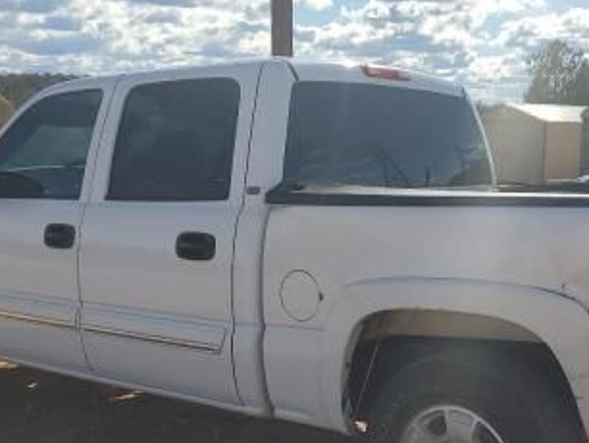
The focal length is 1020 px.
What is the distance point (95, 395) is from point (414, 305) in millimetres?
3401

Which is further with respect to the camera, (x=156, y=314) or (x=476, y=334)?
(x=156, y=314)

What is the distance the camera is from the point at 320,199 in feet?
12.6

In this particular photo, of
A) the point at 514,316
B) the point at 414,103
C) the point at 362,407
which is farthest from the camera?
the point at 414,103

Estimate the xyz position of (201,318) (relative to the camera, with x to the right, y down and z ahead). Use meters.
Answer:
(-0.39, 0.40, 4.25)

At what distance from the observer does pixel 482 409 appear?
3446mm

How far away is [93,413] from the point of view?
602 centimetres

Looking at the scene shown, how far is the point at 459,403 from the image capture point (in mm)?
3512

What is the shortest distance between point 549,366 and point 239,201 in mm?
1413

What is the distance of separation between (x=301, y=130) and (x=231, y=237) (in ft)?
1.86

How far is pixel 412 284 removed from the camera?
3.53 meters

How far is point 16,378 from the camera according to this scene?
6870mm

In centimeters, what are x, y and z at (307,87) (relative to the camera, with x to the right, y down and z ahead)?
(6, -56, 437)

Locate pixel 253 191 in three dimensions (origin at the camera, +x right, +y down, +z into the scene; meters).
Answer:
(-0.16, -0.12, 4.14)

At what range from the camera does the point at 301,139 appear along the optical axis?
431 cm

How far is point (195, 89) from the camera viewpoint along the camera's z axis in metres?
4.59

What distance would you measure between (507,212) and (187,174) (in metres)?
1.62

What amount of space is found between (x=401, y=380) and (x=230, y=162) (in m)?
1.20

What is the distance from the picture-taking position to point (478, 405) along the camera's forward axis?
345 cm

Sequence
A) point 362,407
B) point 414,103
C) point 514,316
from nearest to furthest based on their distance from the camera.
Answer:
point 514,316
point 362,407
point 414,103

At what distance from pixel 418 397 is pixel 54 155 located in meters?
2.51
